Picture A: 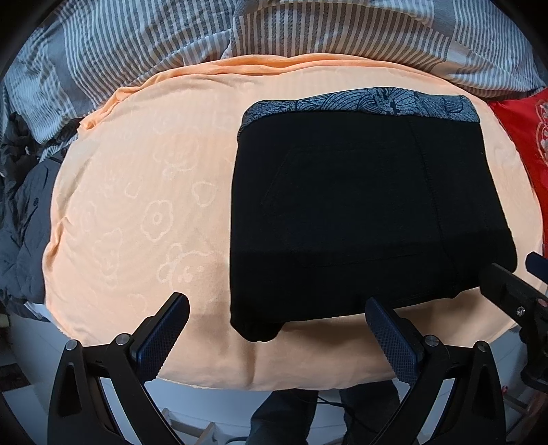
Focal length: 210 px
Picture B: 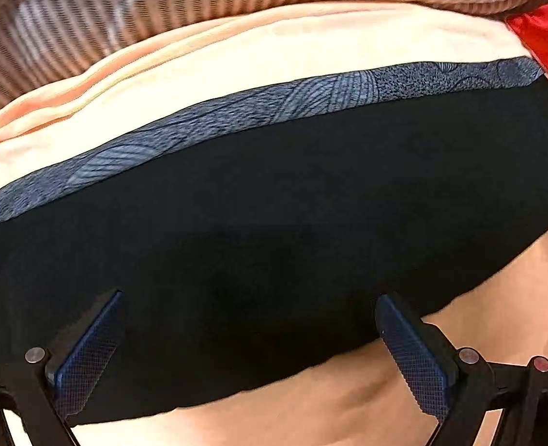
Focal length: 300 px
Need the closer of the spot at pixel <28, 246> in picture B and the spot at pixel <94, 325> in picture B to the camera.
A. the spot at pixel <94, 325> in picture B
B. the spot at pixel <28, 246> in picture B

A

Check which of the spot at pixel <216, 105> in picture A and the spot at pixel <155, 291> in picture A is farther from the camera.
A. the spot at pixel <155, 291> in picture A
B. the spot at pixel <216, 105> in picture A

B

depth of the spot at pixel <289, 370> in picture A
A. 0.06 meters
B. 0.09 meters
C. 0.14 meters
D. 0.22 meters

D

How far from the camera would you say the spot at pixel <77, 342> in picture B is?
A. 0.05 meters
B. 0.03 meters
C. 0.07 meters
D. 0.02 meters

C

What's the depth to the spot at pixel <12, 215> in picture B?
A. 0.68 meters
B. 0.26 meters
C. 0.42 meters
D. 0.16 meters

D

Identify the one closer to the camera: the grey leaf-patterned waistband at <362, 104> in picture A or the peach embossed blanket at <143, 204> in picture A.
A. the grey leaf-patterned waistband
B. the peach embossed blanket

A

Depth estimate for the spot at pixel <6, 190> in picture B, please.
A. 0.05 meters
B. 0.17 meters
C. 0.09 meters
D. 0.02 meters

B

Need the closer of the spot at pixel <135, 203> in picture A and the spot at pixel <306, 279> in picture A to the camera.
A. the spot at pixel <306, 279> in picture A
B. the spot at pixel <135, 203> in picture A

A

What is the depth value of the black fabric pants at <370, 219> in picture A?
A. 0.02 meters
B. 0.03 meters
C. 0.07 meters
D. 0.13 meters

D

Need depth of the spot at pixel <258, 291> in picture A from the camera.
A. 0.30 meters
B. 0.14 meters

B

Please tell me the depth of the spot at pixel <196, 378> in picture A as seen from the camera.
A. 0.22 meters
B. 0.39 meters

A

